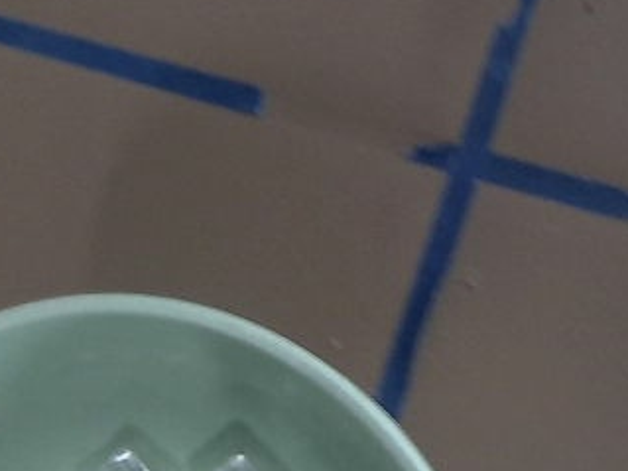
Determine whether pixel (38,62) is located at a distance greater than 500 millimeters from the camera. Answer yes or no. no
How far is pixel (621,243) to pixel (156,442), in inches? I'd say 5.9 inches.
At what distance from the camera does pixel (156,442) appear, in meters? Estimated at 0.207 meters.
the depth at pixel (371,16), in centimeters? 29.5 centimeters, roughly.
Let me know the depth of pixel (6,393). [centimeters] Close to 19.2 centimeters.
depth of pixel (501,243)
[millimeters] The camera is 281 millimeters from pixel (501,243).
